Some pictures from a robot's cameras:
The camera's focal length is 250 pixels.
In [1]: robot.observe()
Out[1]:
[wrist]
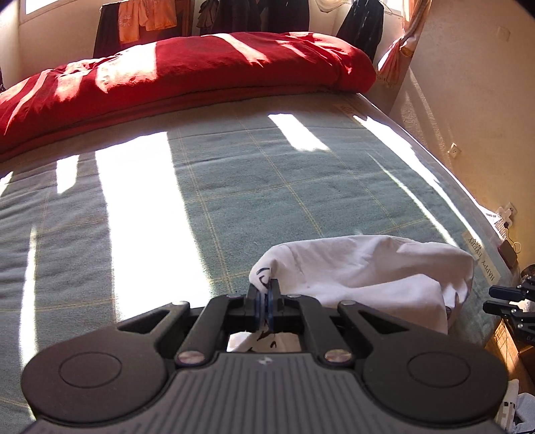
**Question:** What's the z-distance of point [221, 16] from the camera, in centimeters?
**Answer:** Around 102.9 cm

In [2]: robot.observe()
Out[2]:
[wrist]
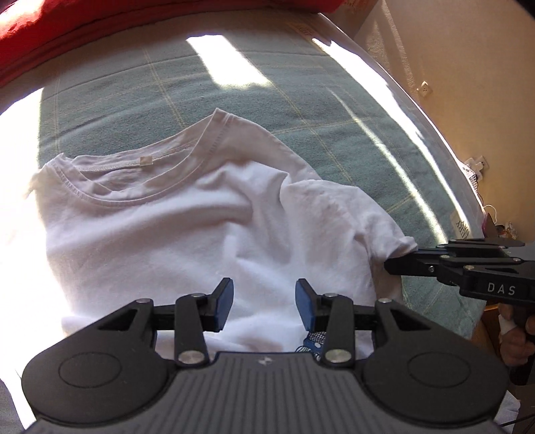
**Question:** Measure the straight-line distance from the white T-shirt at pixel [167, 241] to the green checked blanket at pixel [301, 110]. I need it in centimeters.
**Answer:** Around 26.2 cm

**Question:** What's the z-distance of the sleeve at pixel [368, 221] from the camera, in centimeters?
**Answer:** Around 21.2 cm

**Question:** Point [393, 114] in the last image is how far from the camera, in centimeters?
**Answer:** Around 44.2 cm

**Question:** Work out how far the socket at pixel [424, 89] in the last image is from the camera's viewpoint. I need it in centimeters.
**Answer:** Around 117.6 cm

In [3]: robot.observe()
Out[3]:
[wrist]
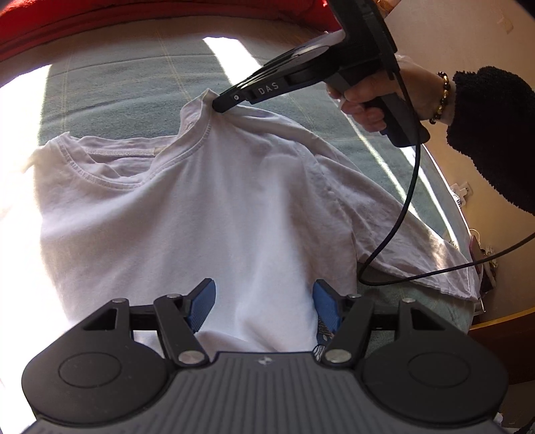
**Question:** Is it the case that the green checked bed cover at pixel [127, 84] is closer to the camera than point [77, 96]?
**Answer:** No

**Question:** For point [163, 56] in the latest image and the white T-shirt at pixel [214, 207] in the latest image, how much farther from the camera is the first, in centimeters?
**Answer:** Around 7.2 cm

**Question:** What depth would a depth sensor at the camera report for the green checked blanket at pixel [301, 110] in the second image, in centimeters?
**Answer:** Around 33.9 cm

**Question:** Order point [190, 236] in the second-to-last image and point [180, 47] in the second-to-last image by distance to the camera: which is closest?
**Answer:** Point [190, 236] in the second-to-last image

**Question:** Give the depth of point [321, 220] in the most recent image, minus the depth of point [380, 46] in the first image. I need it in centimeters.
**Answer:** -135.9 cm

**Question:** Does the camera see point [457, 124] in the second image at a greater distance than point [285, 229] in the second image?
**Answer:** Yes

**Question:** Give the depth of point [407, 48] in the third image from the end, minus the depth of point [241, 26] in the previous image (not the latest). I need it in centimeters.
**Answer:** 94.1 cm

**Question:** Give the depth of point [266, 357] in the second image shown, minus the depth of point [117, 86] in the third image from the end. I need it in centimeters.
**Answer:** -44.0 cm

